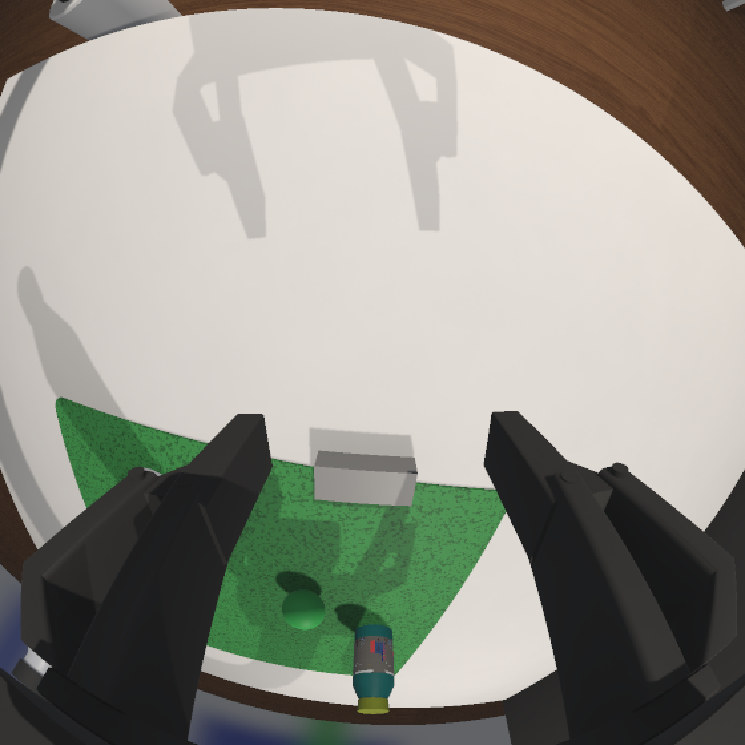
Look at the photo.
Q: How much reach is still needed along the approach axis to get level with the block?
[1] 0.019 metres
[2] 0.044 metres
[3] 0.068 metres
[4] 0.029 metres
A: [3]
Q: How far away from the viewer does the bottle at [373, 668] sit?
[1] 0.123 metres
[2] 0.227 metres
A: [2]
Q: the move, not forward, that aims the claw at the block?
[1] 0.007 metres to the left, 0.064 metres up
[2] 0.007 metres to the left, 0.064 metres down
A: [2]
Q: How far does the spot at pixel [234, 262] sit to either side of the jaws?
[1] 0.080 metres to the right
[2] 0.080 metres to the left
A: [2]
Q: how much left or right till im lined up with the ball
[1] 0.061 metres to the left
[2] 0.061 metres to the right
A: [1]
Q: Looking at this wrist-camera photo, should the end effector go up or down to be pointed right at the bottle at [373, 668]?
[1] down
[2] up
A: [1]
